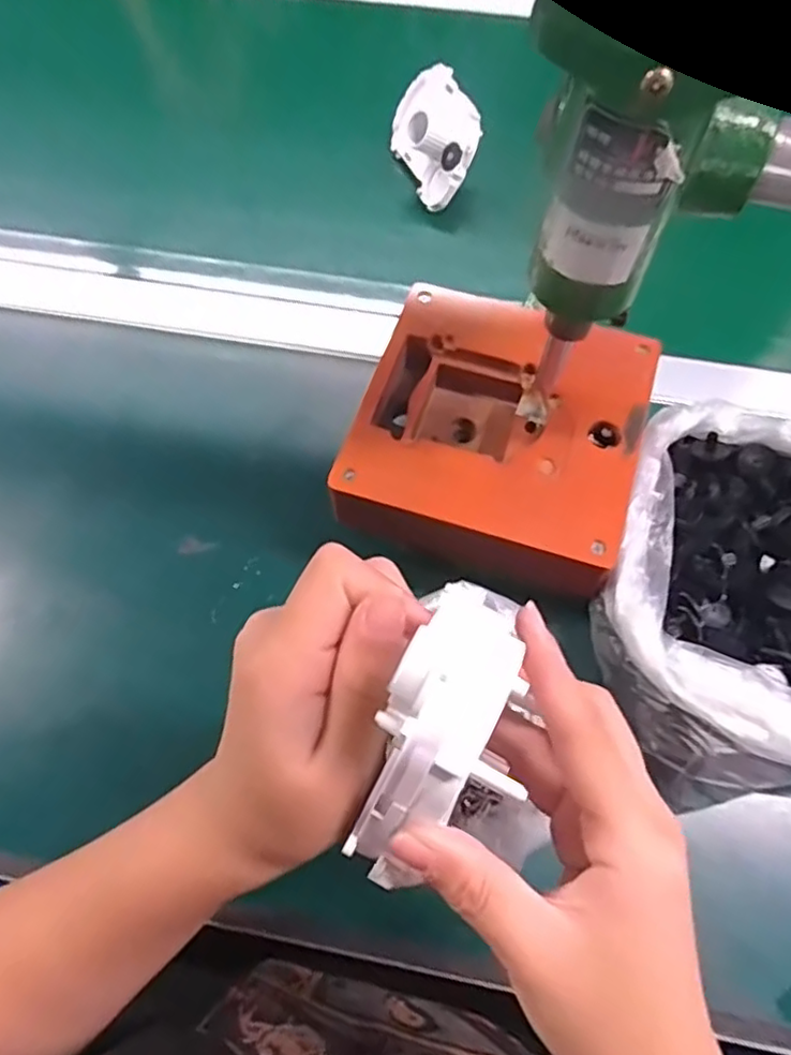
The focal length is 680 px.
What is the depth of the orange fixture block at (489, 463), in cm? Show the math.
Endpoints: (358, 406), (635, 476)
True size ≈ 16.0 cm
Size in the image = √((635 − 358)² + (476 − 406)²) = 286 px
Distance from the camera = focal length × true size ÷ size in the image = 680 × 16.0 ÷ 286 = 38.0 cm
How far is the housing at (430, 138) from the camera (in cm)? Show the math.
Endpoints: (441, 63), (432, 213)
True size ≈ 11.7 cm
Size in the image = √((441 − 432)² + (213 − 63)²) = 150 px
Distance from the camera = focal length × true size ÷ size in the image = 680 × 11.7 ÷ 150 = 53.0 cm
